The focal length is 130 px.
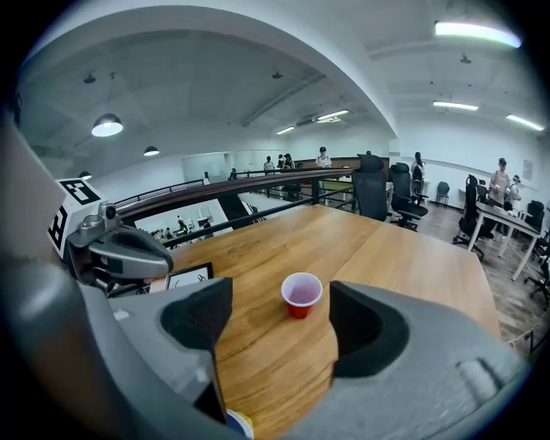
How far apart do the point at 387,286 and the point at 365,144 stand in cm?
585.2

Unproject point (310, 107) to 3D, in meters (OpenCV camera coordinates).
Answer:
(1.201, -4.091, 3.975)

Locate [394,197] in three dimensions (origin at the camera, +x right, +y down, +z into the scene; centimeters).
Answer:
(196.8, -32.7, 175.7)

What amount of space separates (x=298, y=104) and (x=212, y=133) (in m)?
3.625

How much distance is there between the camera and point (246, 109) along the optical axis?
398.0 centimetres

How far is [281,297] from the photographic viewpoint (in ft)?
0.919

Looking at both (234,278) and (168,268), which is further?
(234,278)

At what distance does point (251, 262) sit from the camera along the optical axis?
40.3 cm

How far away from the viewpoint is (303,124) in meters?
4.858

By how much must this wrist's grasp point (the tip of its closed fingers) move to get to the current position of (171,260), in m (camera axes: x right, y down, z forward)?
(-0.126, 0.002, 0.023)

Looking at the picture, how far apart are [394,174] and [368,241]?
2288 millimetres

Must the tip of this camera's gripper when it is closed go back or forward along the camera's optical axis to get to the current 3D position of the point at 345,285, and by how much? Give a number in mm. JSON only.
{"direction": "back", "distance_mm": 34}

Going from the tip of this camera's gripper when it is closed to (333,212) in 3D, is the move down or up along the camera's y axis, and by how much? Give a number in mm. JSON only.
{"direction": "up", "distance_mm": 77}

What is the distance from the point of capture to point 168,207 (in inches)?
19.00

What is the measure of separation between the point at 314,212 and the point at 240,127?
20.417ft

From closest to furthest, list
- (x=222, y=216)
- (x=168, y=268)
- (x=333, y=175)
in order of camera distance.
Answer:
(x=168, y=268) < (x=333, y=175) < (x=222, y=216)

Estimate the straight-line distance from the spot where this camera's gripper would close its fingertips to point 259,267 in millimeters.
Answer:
298

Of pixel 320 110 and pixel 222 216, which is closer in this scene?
pixel 222 216

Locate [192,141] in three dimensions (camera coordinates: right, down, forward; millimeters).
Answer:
(-3503, -3042, 4251)

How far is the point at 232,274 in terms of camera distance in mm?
355

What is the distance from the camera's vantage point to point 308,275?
0.813 ft

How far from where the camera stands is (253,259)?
41.9cm

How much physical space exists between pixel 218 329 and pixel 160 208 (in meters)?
0.639

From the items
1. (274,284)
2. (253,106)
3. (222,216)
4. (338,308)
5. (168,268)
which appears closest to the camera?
(338,308)

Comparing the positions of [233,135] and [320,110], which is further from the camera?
[233,135]

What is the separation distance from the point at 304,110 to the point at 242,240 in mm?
5713

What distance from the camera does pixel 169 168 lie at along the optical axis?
13.606 feet
